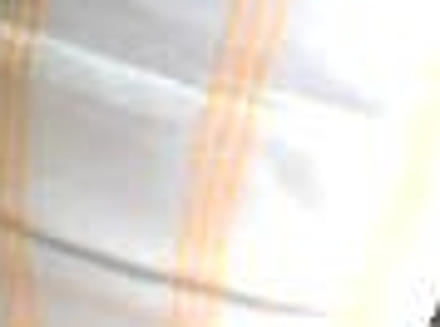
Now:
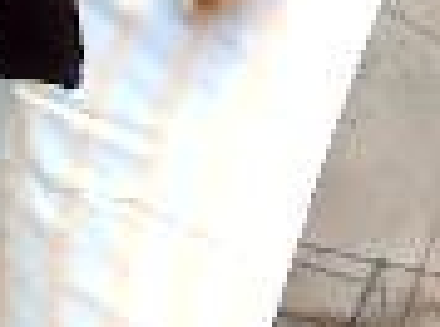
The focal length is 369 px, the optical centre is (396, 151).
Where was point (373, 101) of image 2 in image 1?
out of view
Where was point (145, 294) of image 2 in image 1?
out of view
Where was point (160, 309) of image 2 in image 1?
out of view
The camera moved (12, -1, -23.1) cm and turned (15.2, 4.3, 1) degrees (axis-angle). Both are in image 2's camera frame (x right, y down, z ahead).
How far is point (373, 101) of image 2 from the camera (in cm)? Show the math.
In image 1: out of view, so can't triangulate
Estimated depth ≈ 119.9 cm
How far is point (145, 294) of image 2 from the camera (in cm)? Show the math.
In image 1: out of view, so can't triangulate
Estimated depth ≈ 30.1 cm
